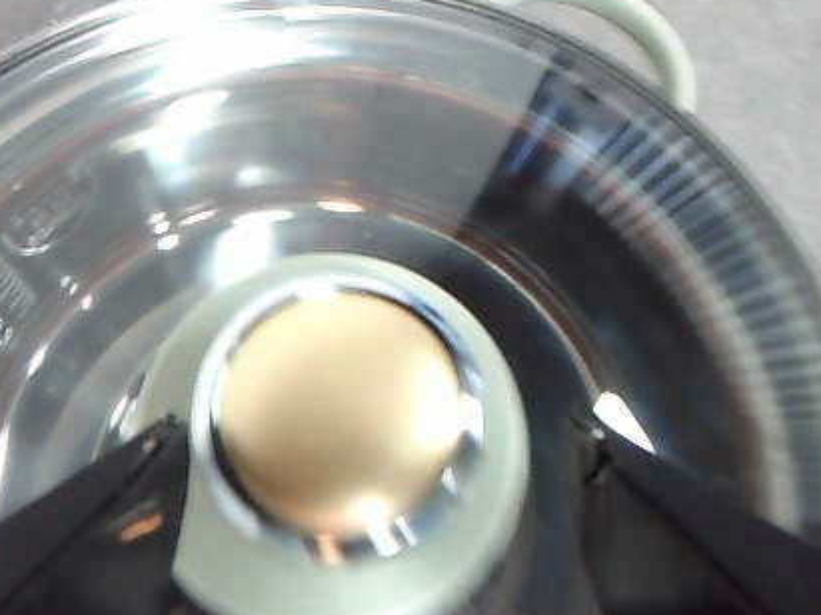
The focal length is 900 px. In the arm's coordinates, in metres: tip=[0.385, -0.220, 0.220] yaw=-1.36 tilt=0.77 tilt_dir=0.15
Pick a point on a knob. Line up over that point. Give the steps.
Knob: pixel (332, 614)
Going straight down, the gripper lands at: (372, 453)
Error right in the picture ~ -0.006 m
Error up in the picture ~ -0.022 m
Picture right, in the arm's axes = (cos(yaw), sin(yaw)) = (cos(-1.36), sin(-1.36)) = (0.209, -0.978)
Picture up, in the arm's axes = (-sin(yaw), cos(yaw)) = (0.978, 0.209)
Move = error right * picture right + error up * picture up = -0.006 * (0.209, -0.978) + (-0.022) * (0.978, 0.209) = (-0.023, 0.001) m
New position = tip + move = (0.385, -0.220) + (-0.023, 0.001) = (0.362, -0.219) m
Length of the move = sqrt((-0.023)**2 + 0.001**2) = 0.023 m
Lined up before the move (within 0.02 m)? 0.023 >= 0.02, so no
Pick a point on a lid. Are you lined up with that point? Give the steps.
Lid: pixel (84, 238)
Going straight down, the gripper lands at: (372, 453)
Error right in the picture ~ -0.071 m
Error up in the picture ~ 0.071 m
Picture right, in the arm's axes = (cos(yaw), sin(yaw)) = (cos(-1.36), sin(-1.36)) = (0.209, -0.978)
Picture up, in the arm's axes = (-sin(yaw), cos(yaw)) = (0.978, 0.209)
Move = error right * picture right + error up * picture up = -0.071 * (0.209, -0.978) + 0.071 * (0.978, 0.209) = (0.055, 0.084) m
New position = tip + move = (0.385, -0.220) + (0.055, 0.084) = (0.440, -0.136) m
Length of the move = sqrt(0.055**2 + 0.084**2) = 0.100 m
Lined up (within 0.02 m)? 0.100 >= 0.02, so no
